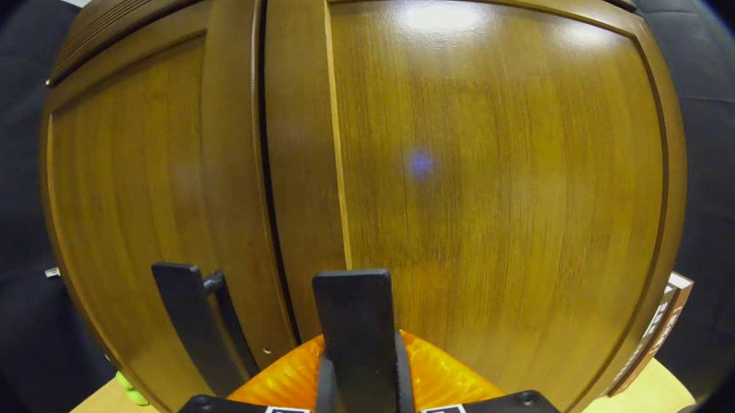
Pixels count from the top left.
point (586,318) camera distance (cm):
14.0
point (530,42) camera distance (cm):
10.9
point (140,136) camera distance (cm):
12.7
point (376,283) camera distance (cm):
9.9
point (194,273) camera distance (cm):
10.3
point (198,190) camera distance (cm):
13.1
